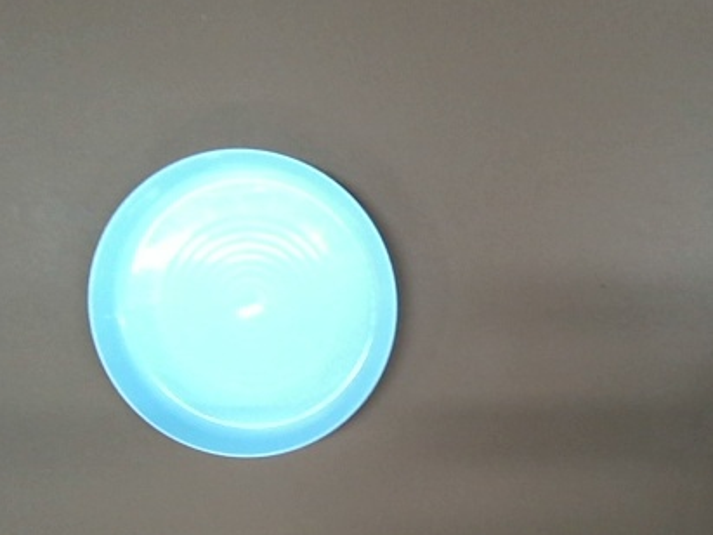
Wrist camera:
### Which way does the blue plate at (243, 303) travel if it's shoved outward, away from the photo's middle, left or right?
left

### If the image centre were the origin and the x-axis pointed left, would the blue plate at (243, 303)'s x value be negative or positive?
positive

